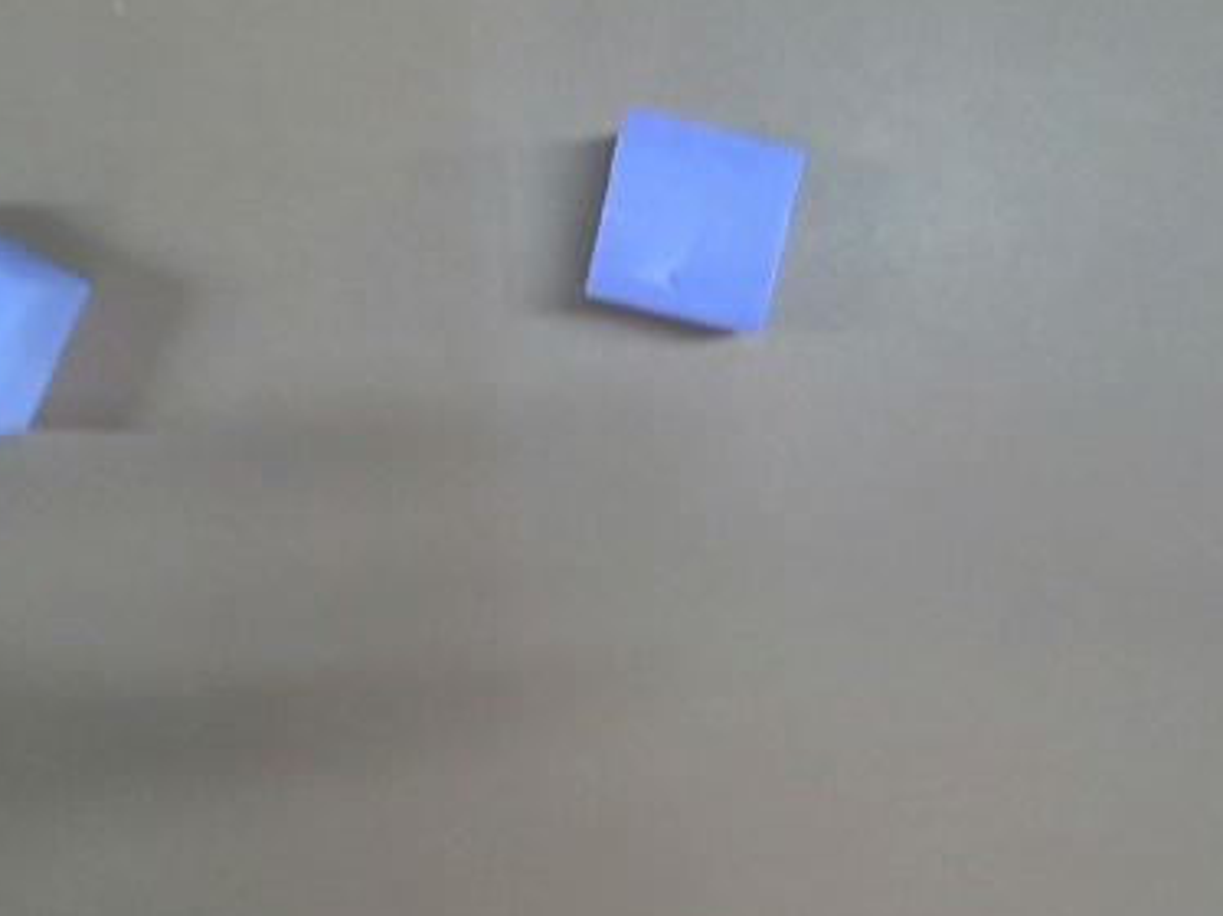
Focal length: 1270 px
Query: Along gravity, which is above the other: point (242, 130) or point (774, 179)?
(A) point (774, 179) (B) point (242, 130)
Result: A
